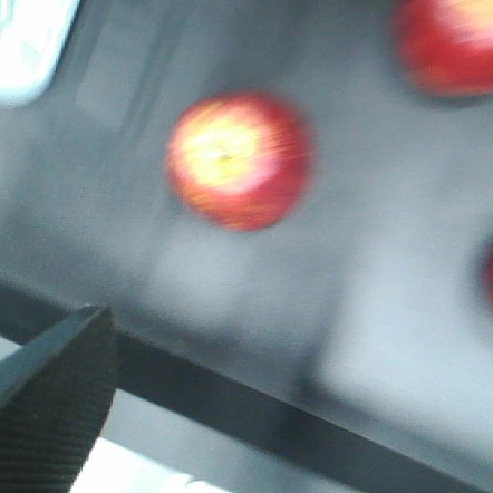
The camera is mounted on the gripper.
fingertip plane to the dark apple at (238, 157): 15 cm
end effector lateral offset to the dark apple at (238, 157): Left: 4 cm
